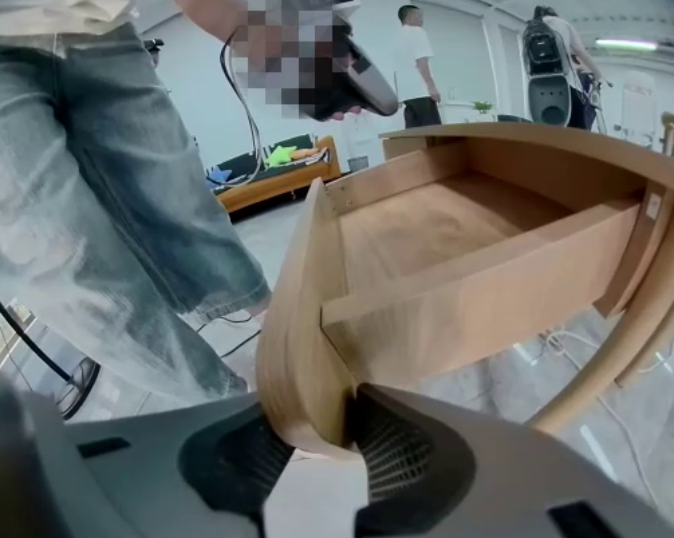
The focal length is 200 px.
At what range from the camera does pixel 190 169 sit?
277 mm

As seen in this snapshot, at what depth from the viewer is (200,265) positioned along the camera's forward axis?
0.312 meters

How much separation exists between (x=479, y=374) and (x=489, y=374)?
0.083 ft

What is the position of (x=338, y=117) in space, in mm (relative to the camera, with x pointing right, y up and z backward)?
(3, 207, -242)

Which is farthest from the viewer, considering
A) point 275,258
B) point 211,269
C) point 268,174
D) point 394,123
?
point 394,123

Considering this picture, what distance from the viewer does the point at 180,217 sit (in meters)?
0.268

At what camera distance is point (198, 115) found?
6.247ft

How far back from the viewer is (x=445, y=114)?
2.033 meters

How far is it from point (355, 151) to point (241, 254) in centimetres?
232.1

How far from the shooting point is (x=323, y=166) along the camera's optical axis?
71.77 inches

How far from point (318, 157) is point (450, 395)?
2.007 metres

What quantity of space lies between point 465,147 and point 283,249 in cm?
102.2

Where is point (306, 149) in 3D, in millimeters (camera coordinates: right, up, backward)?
(-327, 1311, -2029)

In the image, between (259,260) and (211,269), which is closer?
(211,269)

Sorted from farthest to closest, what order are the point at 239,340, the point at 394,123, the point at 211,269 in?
1. the point at 394,123
2. the point at 239,340
3. the point at 211,269

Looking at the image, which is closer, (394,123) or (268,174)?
(268,174)

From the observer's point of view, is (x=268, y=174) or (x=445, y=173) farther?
(x=268, y=174)

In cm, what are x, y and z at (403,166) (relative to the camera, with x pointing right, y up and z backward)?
(12.5, 19.2, -35.0)

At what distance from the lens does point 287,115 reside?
2030 mm

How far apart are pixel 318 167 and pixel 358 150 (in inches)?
28.40

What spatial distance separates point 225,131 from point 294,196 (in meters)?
1.241

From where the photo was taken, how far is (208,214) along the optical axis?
1.032ft

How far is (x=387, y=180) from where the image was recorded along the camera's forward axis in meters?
0.363
